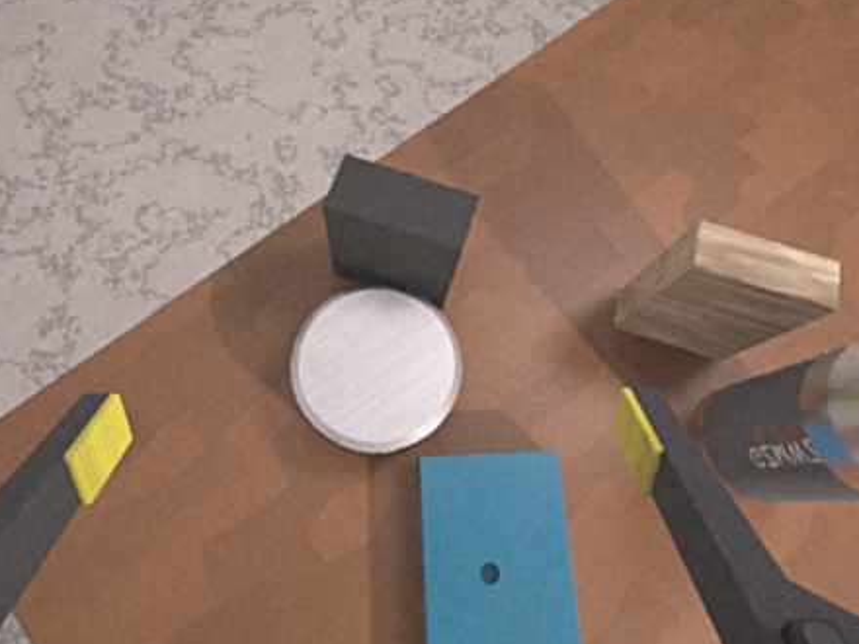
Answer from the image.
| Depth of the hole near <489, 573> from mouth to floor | 6 millimetres |
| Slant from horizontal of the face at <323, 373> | 0 degrees |
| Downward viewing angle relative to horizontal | 72 degrees |
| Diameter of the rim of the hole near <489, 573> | 10 millimetres |
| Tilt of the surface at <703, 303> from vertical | 0 degrees |
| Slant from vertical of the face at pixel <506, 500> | 90 degrees |
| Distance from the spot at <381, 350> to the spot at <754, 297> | 175 millimetres |
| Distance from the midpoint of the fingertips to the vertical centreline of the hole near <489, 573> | 74 millimetres |
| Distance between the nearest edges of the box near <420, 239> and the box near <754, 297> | 98 millimetres |
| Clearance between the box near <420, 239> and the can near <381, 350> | 6 millimetres |
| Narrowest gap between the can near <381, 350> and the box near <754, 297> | 98 millimetres |
